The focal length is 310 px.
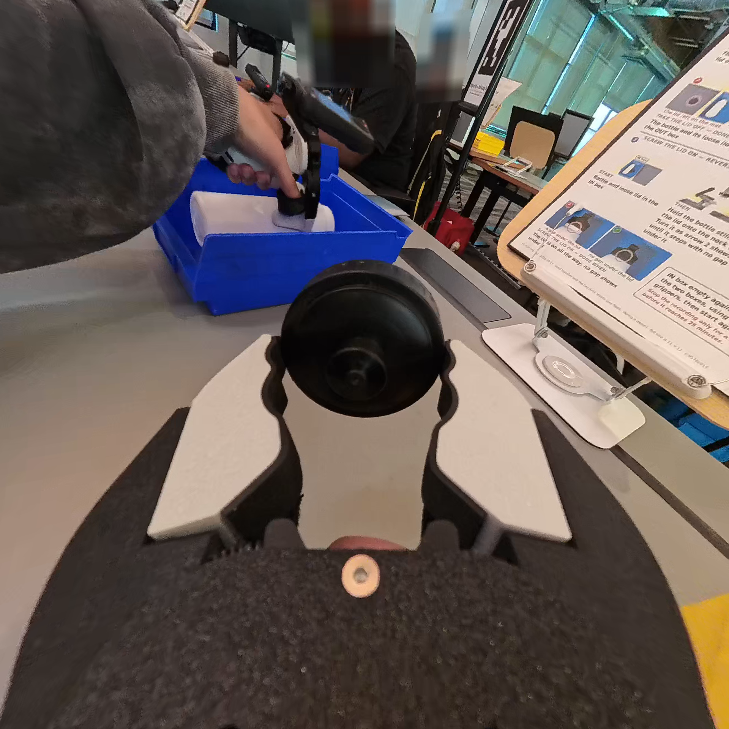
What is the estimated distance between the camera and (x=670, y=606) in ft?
0.16

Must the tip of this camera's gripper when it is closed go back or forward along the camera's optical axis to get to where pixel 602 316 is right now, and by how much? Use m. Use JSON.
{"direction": "forward", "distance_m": 0.177}

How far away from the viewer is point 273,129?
317 mm

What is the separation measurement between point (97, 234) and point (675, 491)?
2.090 ft

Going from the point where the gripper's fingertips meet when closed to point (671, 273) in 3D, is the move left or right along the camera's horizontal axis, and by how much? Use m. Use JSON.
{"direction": "right", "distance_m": 0.311}

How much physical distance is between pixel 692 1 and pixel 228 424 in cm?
676.4

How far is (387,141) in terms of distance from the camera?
1.05 m

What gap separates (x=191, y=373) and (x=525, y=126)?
2.94 metres

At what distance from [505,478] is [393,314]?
6.2cm

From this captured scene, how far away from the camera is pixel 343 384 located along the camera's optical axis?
11.6cm

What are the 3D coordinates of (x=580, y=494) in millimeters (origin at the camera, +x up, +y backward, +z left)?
(-28, -66, -47)

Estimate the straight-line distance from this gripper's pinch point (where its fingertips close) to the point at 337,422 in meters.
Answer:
0.17

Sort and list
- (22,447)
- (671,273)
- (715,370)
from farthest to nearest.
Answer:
(671,273)
(715,370)
(22,447)

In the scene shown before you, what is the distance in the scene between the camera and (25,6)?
15.6 centimetres

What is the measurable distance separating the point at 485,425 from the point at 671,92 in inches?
19.99

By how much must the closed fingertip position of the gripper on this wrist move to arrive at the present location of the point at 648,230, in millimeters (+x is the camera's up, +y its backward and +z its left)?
(133, -183, -303)

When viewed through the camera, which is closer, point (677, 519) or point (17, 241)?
point (17, 241)

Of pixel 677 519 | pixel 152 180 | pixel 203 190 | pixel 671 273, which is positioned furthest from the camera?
pixel 203 190

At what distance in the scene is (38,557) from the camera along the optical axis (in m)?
0.17

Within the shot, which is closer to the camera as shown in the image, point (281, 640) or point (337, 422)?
point (281, 640)

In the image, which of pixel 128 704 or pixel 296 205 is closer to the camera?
pixel 128 704

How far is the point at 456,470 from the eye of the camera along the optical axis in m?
0.07

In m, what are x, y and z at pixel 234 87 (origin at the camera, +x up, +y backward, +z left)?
(0.236, -0.260, 0.110)

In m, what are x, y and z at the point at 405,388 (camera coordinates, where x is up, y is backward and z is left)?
(-0.009, -0.121, -0.016)

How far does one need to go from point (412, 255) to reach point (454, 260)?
0.12m

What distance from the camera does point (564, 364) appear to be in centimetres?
47.5

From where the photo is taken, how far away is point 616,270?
33.4 centimetres
